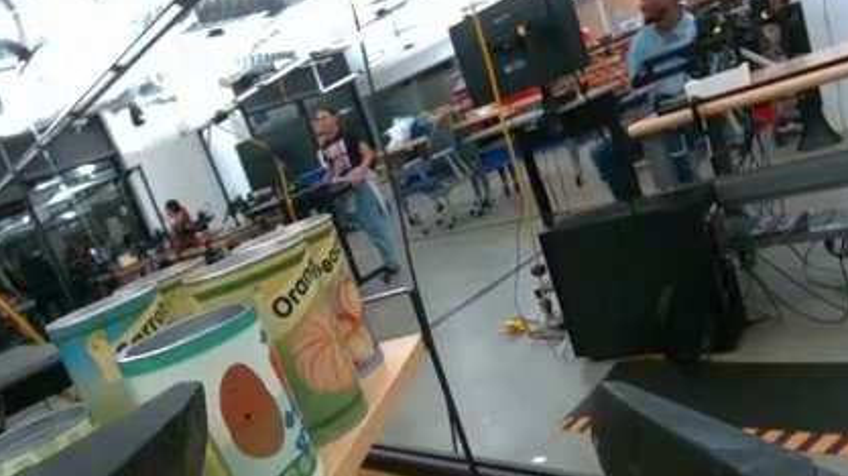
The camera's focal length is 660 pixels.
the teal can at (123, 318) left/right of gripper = left
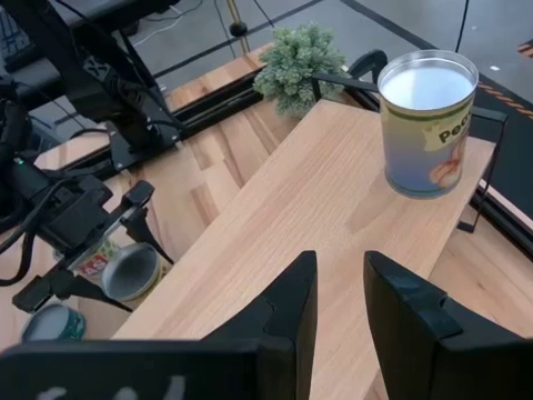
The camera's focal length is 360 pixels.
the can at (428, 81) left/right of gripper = right
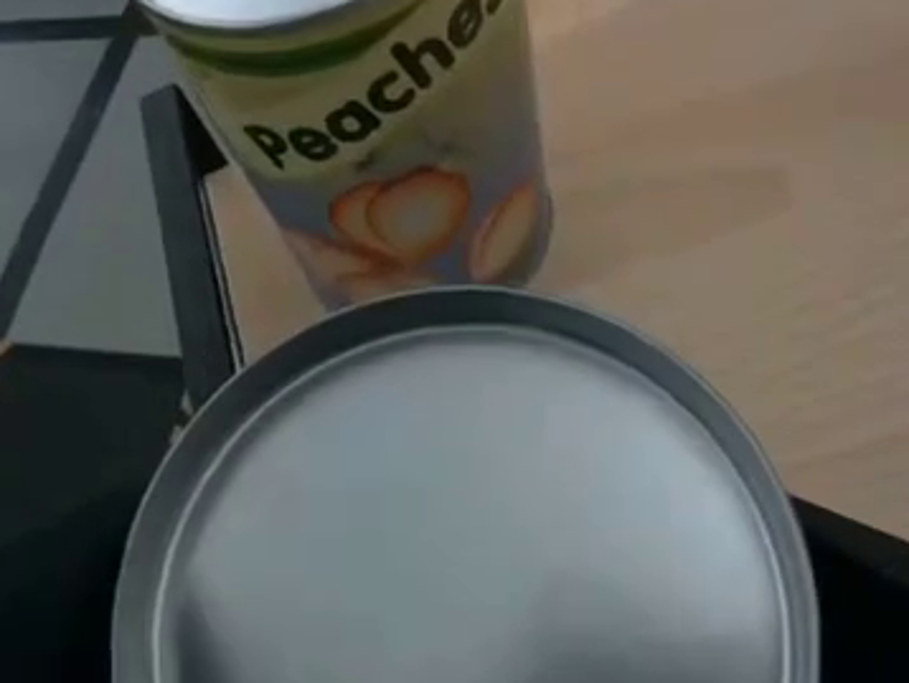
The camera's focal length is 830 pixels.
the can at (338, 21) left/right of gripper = left
